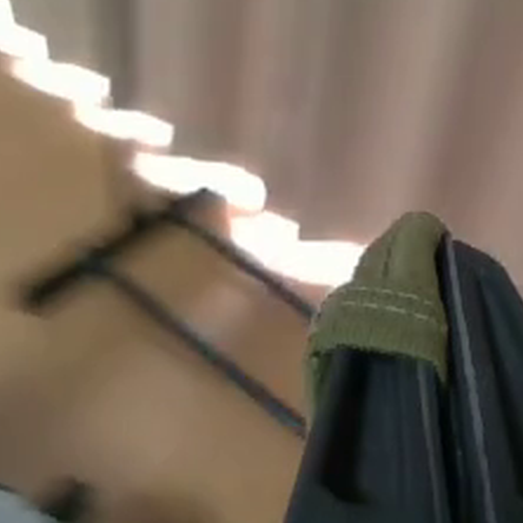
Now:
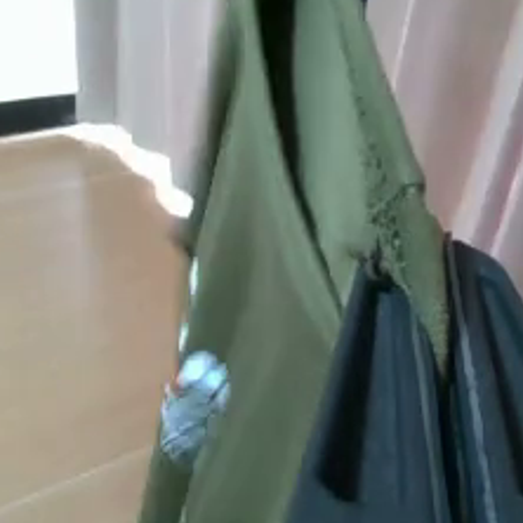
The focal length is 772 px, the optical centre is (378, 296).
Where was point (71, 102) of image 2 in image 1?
out of view
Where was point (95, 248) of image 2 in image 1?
out of view
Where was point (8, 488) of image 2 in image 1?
out of view
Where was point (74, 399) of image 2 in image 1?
out of view
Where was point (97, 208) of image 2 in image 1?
out of view
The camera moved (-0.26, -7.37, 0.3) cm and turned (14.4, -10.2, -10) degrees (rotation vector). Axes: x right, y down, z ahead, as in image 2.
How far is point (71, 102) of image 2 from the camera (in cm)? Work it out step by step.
Match in image 1: out of view, so can't triangulate
Depth ~ 194.0 cm
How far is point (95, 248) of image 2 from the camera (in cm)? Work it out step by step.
Match in image 1: out of view, so can't triangulate
Depth ~ 155.9 cm
